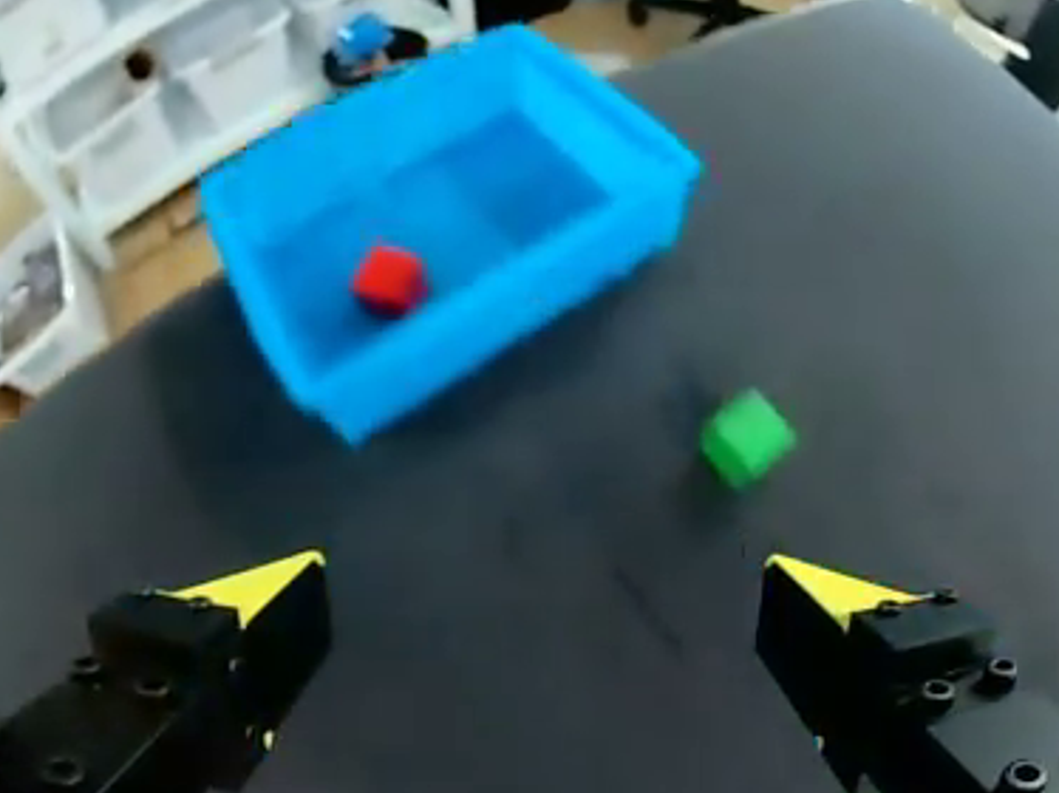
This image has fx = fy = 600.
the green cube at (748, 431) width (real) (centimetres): 4
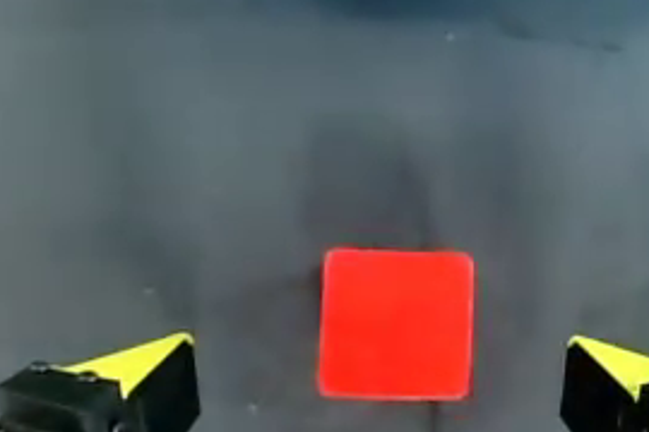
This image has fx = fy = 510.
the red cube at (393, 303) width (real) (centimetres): 3
